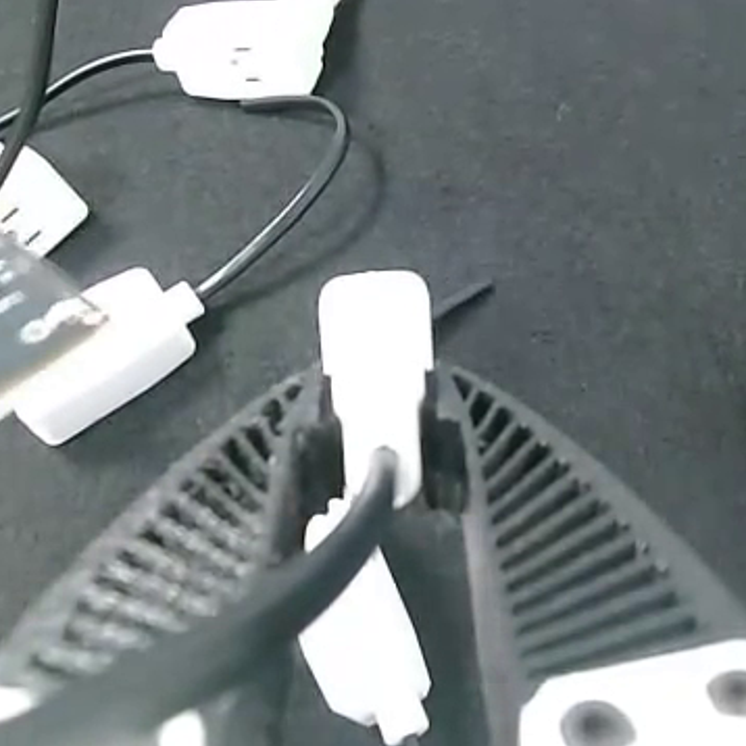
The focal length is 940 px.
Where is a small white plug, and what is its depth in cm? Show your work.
Location: (144, 340)
Opposite edges: (20, 415), (186, 286)
Size in the image = √((186 - 20)² + (415 - 286)²) = 210 px
Actual size ≈ 5.4 cm
Distance = focal length × actual size / size in the image = 940 × 5.4 / 210 = 24.2 cm
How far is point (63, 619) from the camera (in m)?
0.084
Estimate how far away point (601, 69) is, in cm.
30.7
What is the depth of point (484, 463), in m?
0.112
